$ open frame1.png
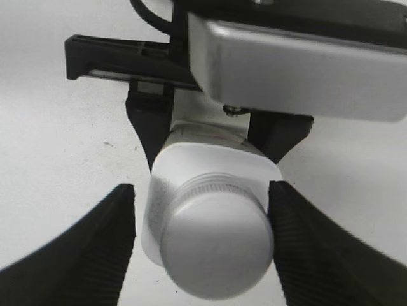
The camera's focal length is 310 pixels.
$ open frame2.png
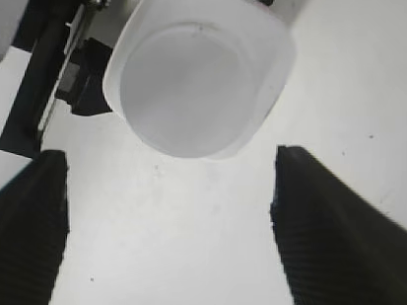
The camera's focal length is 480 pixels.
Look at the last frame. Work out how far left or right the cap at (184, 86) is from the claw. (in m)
Measured sideways from the fingers, the position of the cap at (184, 86) is 0.004 m right.

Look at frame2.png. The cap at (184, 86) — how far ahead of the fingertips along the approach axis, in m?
In the gripper's forward direction, the gap from the tips to the cap at (184, 86) measures 0.018 m.

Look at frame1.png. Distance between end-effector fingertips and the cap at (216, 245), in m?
The gap from the gripper tips to the cap at (216, 245) is around 0.025 m.

